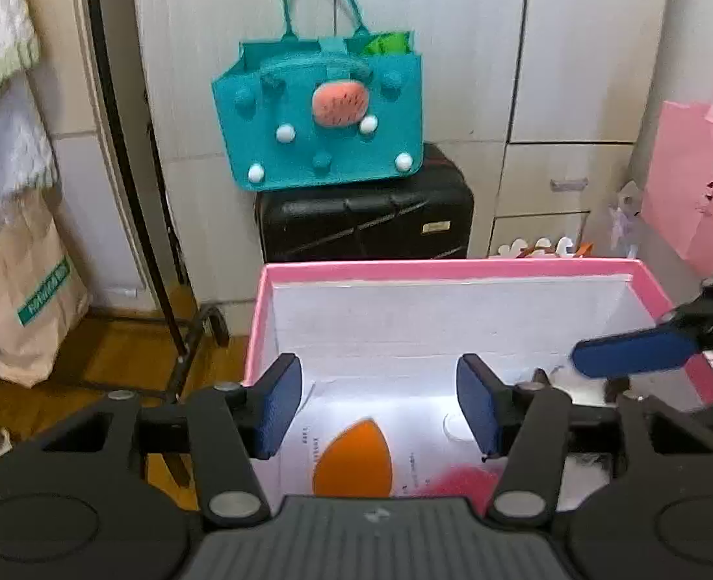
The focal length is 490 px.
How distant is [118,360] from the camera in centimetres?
114.0

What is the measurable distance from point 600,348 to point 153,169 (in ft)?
3.24

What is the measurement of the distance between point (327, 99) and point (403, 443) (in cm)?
48.5

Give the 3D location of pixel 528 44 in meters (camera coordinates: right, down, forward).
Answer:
(0.325, -0.461, 0.795)

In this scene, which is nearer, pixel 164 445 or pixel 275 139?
pixel 164 445

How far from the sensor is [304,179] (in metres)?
0.73

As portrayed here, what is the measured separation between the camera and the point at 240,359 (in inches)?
45.40

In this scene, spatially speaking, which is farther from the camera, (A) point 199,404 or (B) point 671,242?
(B) point 671,242

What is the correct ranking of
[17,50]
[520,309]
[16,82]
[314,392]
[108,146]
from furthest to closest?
[108,146] > [16,82] > [17,50] > [314,392] > [520,309]

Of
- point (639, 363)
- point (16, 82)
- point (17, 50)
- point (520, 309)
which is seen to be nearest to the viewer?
point (639, 363)

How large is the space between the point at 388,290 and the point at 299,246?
0.54 meters

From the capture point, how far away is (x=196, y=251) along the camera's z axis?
3.343 ft

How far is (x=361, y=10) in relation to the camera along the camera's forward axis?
72.8 centimetres

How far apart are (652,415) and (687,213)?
33.28 inches

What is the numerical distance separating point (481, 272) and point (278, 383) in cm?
13.9

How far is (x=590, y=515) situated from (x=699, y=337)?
0.13 m

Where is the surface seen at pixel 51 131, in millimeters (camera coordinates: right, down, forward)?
(-692, -340, 891)

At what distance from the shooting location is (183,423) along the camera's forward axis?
0.10m

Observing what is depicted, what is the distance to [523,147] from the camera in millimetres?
947

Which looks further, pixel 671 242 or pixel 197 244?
pixel 197 244

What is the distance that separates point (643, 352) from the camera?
164 millimetres

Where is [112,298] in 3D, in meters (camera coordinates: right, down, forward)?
(-0.672, 0.032, 1.219)

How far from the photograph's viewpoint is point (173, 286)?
4.007 ft
